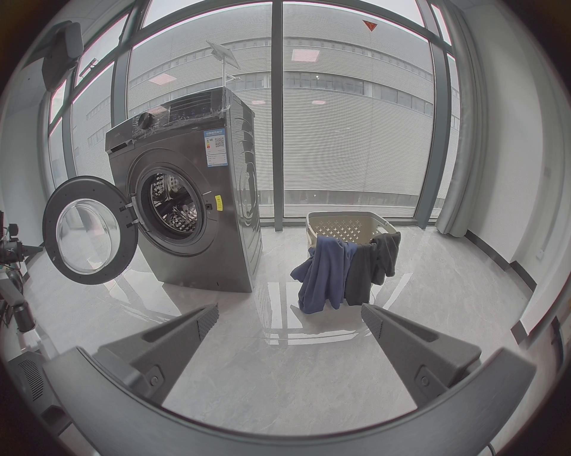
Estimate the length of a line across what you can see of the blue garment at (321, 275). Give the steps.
True size ≈ 21.6 cm
Edges: (294, 268), (345, 282)
Size in the image = √((345 - 294)² + (282 - 268)²) = 53 px
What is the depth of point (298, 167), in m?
1.202
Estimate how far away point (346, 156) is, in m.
1.152
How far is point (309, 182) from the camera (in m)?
1.263
